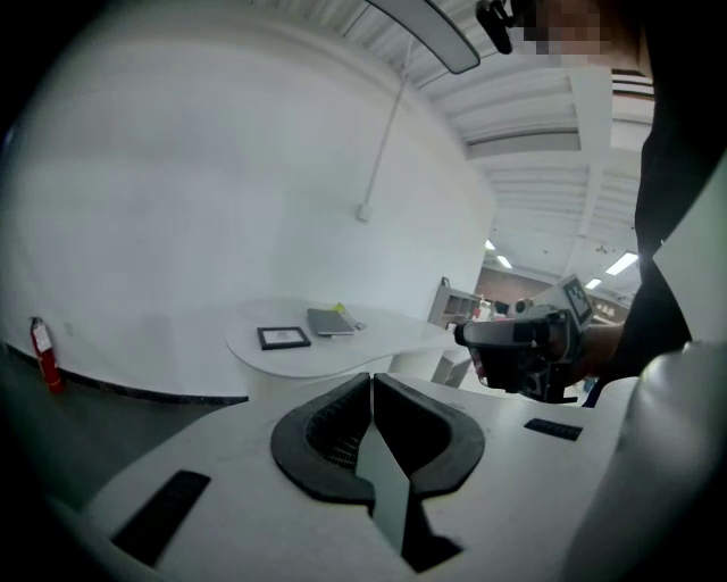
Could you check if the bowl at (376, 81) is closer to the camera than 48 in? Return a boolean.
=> The camera can't see the bowl from here.
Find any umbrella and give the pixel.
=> The camera can't see the umbrella from here.
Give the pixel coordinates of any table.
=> (375, 338)
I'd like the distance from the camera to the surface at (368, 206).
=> roughly 38.7 in
